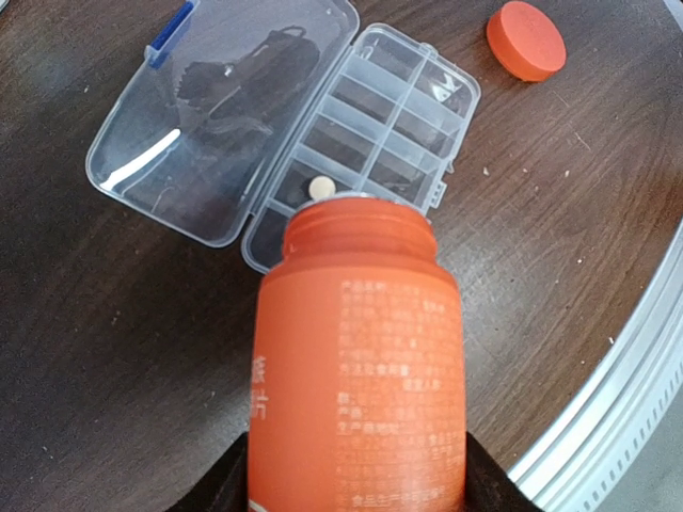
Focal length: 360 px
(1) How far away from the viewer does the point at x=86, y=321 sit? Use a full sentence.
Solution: The distance between the lens and the point at x=86, y=321 is 13.4 cm.
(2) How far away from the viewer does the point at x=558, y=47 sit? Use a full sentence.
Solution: The distance between the lens and the point at x=558, y=47 is 17.1 cm.
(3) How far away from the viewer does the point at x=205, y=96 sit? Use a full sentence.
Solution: The distance between the lens and the point at x=205, y=96 is 14.5 cm.
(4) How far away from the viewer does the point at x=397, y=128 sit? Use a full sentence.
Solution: The distance between the lens and the point at x=397, y=128 is 15.4 cm.
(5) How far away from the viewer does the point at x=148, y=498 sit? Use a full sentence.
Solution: The distance between the lens and the point at x=148, y=498 is 13.9 cm.
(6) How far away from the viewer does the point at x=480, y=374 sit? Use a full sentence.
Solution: The distance between the lens and the point at x=480, y=374 is 17.7 cm.
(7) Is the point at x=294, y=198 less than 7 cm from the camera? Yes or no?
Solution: No.
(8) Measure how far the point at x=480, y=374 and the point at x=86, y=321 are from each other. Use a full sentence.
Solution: The point at x=86, y=321 lies at a distance from the point at x=480, y=374 of about 19.8 cm.
